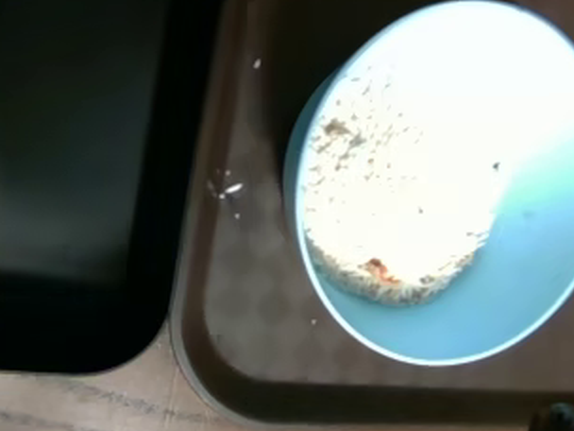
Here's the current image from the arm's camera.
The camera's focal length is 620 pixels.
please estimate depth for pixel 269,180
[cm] 23.1 centimeters
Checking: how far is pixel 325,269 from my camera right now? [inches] 8.9 inches
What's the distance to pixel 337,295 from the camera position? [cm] 21.5 centimeters
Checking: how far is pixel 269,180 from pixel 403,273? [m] 0.064 meters
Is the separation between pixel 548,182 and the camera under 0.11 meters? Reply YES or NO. NO
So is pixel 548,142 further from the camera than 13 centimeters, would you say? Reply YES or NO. YES
